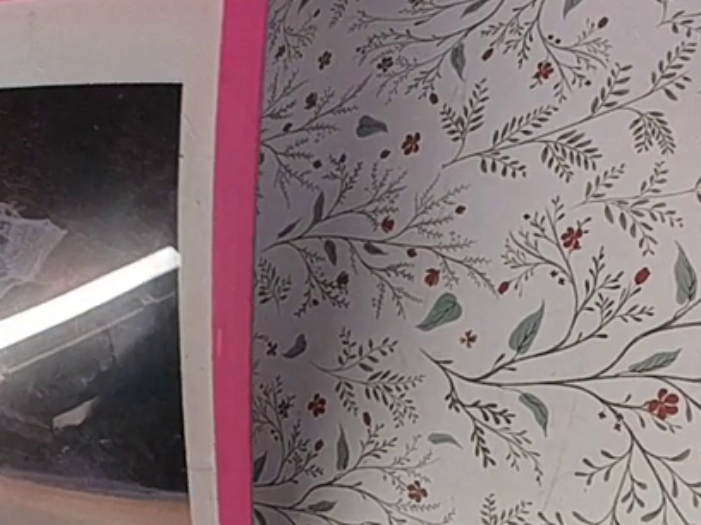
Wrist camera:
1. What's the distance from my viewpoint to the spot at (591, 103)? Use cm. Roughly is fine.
I'd say 32 centimeters.
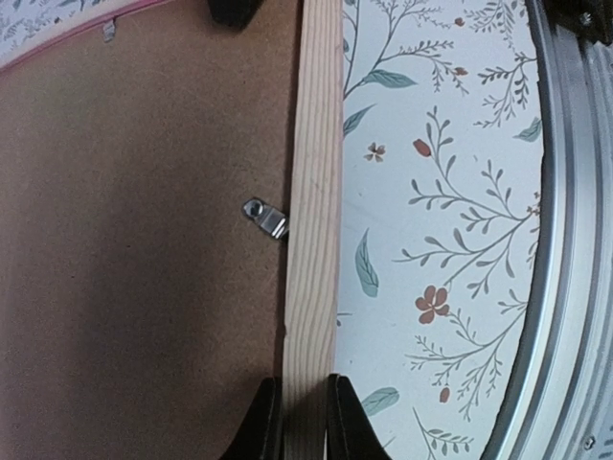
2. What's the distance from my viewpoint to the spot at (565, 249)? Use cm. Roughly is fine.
I'd say 15 centimeters.
